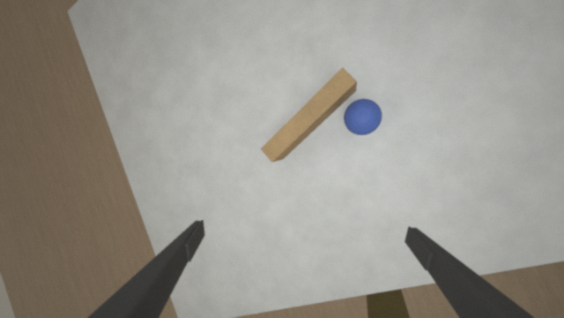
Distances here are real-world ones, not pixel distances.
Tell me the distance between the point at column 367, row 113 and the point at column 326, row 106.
Approximately 71 mm.
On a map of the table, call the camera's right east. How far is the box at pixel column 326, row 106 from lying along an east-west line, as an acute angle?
Approximately 43 degrees.
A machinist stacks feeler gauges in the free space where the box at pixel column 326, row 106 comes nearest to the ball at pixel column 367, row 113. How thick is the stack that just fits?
Approximately 16 mm.
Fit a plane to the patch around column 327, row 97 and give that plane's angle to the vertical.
Approximately 90 degrees.
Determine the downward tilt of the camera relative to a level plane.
Approximately 71 degrees.
